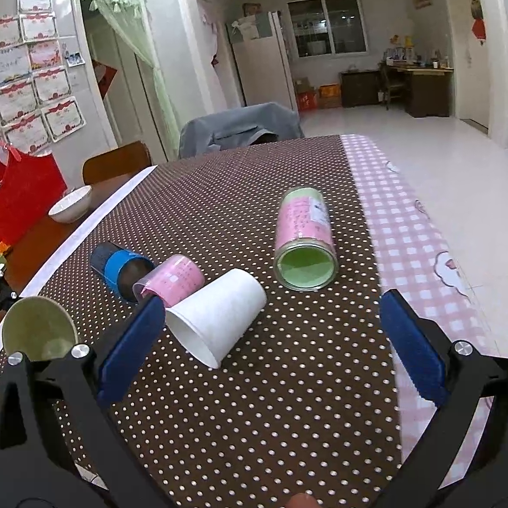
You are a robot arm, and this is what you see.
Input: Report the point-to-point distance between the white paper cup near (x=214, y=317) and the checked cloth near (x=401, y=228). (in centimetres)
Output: 27.5 centimeters
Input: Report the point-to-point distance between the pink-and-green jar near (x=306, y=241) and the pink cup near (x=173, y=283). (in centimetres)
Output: 14.9 centimeters
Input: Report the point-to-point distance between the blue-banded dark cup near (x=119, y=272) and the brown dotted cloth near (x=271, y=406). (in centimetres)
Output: 23.3 centimeters
